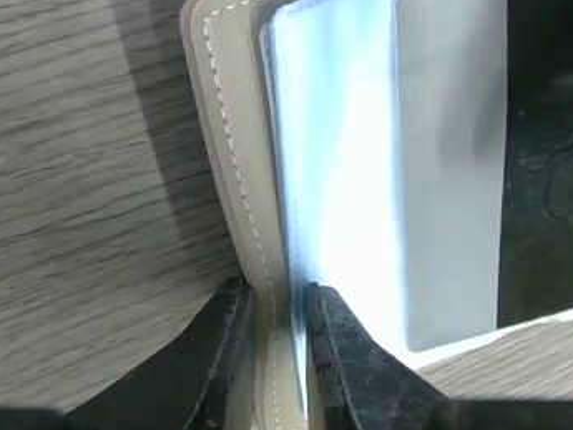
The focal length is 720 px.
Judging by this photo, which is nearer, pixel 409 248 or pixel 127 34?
pixel 127 34

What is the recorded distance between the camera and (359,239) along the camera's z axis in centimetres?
15.9

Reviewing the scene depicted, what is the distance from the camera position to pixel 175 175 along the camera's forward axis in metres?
0.14

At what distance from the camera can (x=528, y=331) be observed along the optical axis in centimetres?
19.6

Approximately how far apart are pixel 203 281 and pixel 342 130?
0.140 ft

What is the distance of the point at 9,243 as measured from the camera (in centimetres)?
13.2

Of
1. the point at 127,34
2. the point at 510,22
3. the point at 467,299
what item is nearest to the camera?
the point at 127,34

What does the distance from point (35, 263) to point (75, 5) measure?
48 mm

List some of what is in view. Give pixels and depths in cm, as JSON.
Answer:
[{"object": "grey-olive cover", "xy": [225, 127], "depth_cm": 13.8}]

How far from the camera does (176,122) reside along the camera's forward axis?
5.38 inches

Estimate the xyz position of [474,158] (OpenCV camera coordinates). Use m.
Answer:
(0.042, -0.013, 0.159)

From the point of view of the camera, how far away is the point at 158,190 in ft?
0.46

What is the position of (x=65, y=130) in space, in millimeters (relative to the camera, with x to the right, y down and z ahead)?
(-40, -15, 129)

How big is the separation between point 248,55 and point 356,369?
0.07m

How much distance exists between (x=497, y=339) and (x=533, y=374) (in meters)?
0.02

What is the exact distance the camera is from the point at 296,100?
0.458 ft

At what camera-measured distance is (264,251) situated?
0.494 feet

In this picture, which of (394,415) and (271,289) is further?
(271,289)
